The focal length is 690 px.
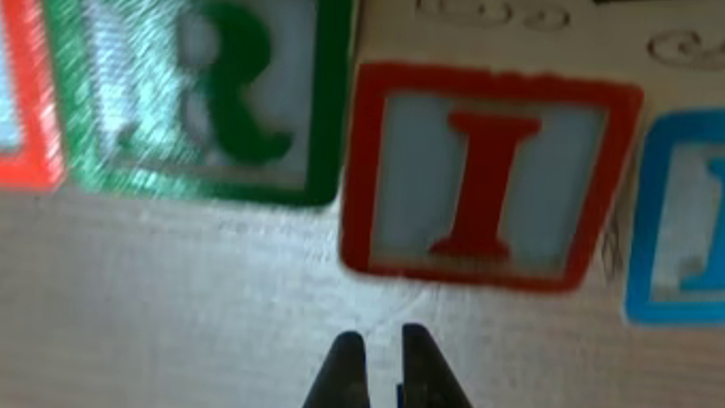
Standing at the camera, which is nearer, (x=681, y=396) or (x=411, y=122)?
(x=411, y=122)

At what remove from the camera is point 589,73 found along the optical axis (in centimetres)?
6.7

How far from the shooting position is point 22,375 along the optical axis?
5.67 inches

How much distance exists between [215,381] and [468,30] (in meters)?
0.096

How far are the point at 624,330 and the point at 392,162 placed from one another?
76 mm

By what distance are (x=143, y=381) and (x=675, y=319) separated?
0.103 metres

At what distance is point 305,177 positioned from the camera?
0.245 ft

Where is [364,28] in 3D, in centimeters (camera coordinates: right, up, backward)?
(0.0, 1.9, -7.2)

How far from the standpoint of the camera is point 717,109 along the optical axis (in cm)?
6.8

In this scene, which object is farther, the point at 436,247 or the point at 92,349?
the point at 92,349

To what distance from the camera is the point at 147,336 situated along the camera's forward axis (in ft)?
0.444

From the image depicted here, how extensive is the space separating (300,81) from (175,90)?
0.042ft

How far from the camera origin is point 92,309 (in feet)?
0.432

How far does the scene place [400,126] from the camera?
0.071m

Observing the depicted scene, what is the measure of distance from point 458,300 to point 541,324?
1.6 cm

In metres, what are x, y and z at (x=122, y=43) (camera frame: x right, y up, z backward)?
(-0.024, 0.016, -0.067)

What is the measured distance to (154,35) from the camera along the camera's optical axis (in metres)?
0.066

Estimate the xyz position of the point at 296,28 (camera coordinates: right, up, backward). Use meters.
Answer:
(-0.006, 0.017, -0.065)

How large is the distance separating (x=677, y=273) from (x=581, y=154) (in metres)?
0.021

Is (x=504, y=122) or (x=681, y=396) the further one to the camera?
(x=681, y=396)

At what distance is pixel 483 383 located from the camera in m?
0.138
